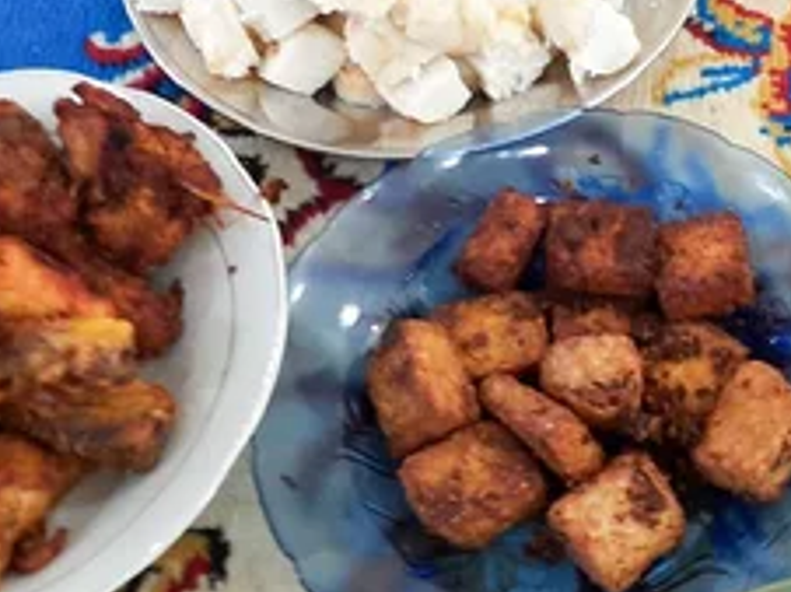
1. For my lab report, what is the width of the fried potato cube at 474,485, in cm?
Just about 4.6 centimeters.
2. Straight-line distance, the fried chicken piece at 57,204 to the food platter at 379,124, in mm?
~133 millimeters
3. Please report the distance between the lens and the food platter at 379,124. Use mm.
It's about 779 millimeters away.
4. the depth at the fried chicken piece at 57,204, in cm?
69.1 centimeters.
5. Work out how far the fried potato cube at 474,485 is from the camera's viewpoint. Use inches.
About 26.4 inches from the camera.
